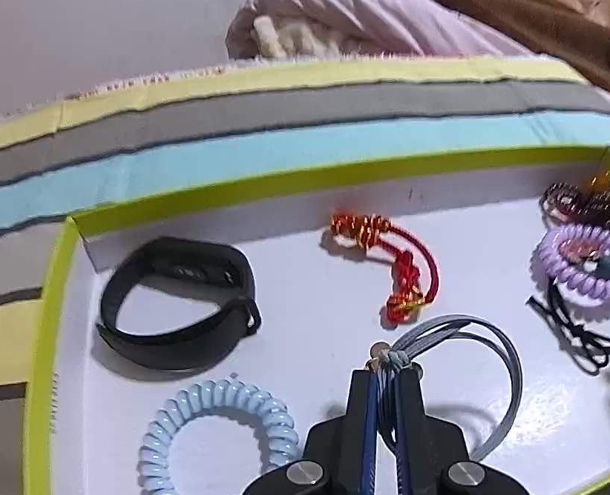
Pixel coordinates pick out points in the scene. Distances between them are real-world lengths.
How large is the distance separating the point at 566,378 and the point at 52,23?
1222 millimetres

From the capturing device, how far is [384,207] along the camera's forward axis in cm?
21.2

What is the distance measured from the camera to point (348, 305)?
0.180 m

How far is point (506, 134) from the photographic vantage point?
274mm

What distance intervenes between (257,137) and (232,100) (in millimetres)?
53

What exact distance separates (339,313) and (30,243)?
0.566ft

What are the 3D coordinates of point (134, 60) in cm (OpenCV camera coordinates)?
(-48.5, -50.7, 112.1)

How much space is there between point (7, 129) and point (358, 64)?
29.3 centimetres

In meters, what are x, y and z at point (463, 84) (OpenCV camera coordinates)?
(0.119, -0.129, 0.324)

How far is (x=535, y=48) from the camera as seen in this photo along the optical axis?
493 mm

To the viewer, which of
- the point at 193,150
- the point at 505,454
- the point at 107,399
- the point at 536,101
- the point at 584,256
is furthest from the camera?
the point at 536,101

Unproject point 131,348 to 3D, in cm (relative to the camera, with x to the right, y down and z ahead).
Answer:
(-6.5, 3.6, 15.7)

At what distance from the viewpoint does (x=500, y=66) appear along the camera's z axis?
344mm

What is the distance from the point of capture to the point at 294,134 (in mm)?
272

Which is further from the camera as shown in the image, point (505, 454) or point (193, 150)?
point (193, 150)

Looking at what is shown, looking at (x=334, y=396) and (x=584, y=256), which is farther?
(x=584, y=256)

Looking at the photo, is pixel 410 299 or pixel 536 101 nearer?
pixel 410 299

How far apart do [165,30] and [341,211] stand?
1.167m

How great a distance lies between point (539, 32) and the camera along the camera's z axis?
50.7cm

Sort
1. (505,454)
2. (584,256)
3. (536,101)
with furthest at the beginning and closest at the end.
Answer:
1. (536,101)
2. (584,256)
3. (505,454)

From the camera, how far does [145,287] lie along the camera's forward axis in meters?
0.190

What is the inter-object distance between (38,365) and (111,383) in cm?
3.5

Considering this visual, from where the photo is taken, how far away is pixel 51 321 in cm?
14.9
